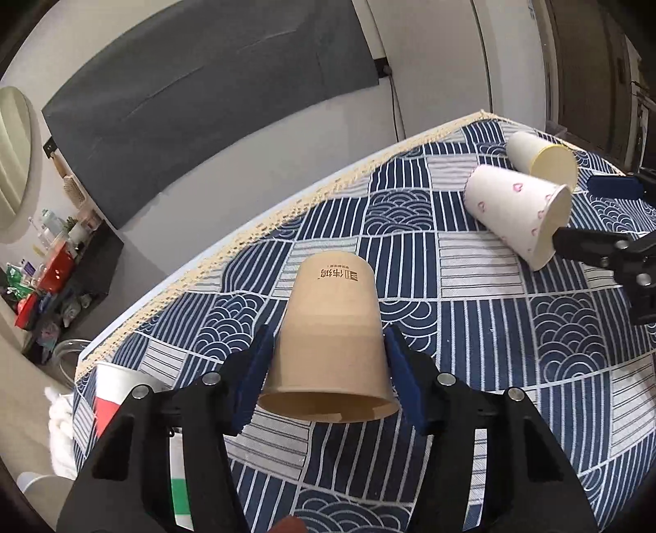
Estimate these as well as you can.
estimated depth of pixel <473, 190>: 188 mm
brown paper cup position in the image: <332, 340>
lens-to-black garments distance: can't see any black garments
